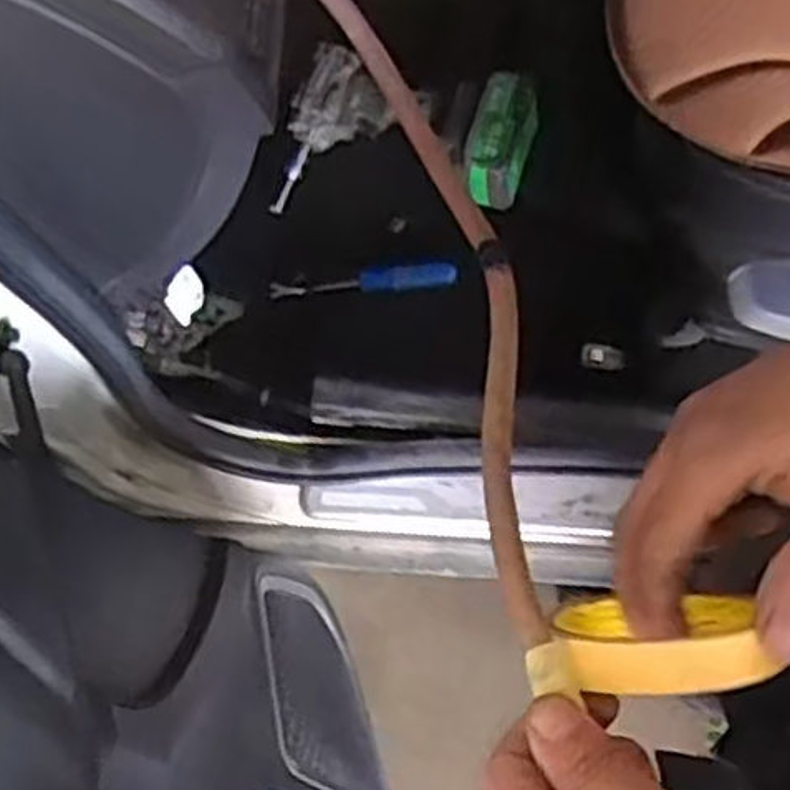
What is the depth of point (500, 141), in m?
1.056
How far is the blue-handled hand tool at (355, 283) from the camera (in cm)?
111.2
